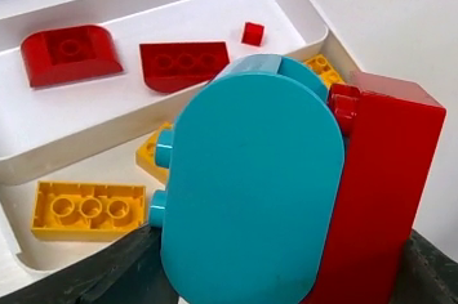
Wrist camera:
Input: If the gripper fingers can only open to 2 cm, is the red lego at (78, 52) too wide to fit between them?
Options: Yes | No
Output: Yes
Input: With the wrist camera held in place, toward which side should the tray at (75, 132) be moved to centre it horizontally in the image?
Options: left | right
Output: right
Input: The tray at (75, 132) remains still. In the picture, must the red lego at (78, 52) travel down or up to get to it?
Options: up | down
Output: down
